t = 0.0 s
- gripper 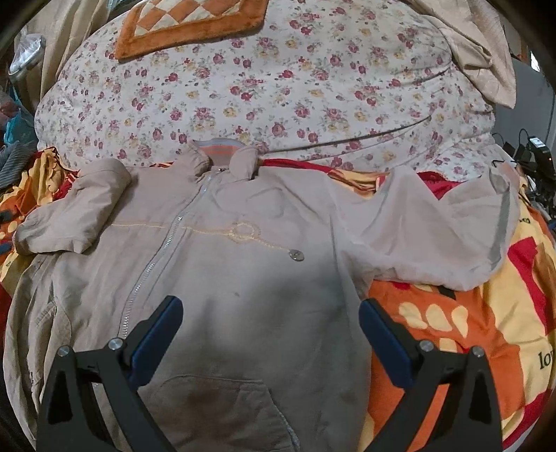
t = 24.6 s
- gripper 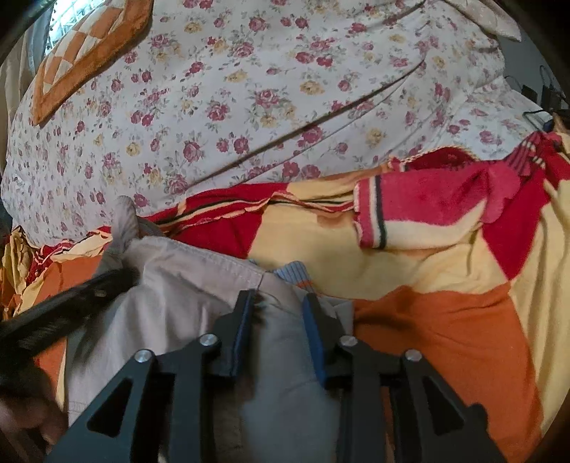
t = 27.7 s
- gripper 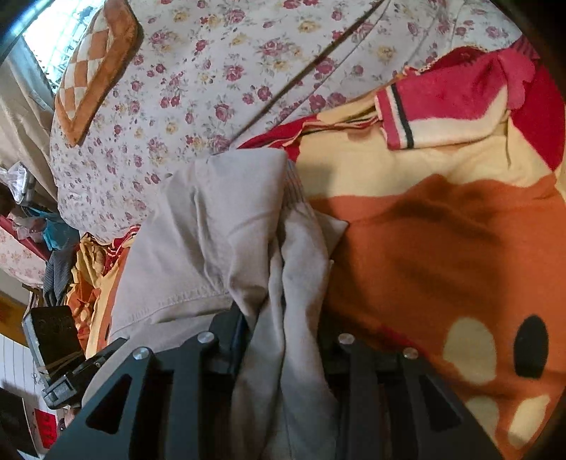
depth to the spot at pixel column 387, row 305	0.089 metres.
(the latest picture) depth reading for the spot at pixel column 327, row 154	0.193 metres.
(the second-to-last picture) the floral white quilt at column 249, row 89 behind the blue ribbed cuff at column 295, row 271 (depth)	0.080 metres.
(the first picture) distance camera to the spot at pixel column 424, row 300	0.172 metres.
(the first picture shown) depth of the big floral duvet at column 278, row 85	0.379 metres.
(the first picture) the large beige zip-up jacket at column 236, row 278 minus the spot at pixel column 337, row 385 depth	0.063 metres.
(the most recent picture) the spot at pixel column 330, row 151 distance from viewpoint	0.192 metres.
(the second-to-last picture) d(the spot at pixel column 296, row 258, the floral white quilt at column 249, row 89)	0.219 metres.
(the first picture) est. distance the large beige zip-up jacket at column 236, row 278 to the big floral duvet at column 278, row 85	0.395 metres.
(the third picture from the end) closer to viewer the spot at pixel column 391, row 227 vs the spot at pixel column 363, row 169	The spot at pixel column 391, row 227.
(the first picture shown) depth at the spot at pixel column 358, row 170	0.410 metres.
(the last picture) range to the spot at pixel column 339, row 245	0.126 metres.
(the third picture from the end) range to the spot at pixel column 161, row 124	0.382 metres.
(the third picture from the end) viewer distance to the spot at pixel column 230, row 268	0.187 metres.
